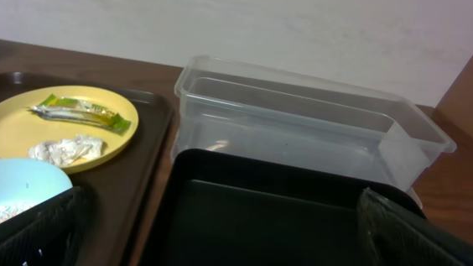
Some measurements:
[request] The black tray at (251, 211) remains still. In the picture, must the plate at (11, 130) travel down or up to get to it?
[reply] Down
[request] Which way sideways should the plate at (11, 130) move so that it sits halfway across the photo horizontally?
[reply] Right
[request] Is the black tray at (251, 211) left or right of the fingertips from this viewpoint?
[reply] Right
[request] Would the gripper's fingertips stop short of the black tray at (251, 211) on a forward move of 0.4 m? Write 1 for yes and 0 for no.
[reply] 0
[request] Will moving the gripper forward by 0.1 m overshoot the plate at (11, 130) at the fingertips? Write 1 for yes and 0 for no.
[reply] 0
